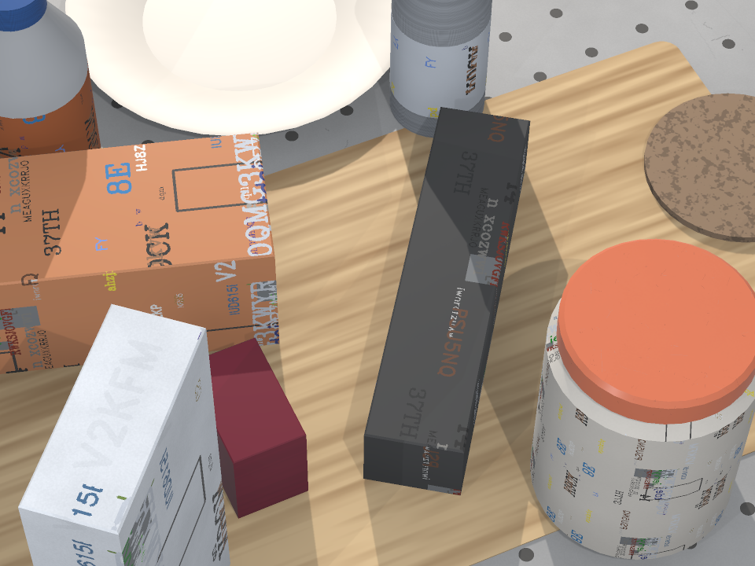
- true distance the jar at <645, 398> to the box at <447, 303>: 14.9 centimetres
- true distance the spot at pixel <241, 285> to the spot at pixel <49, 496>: 22.5 centimetres
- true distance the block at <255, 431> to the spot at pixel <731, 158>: 28.8 centimetres
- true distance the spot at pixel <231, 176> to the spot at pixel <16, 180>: 9.4 centimetres
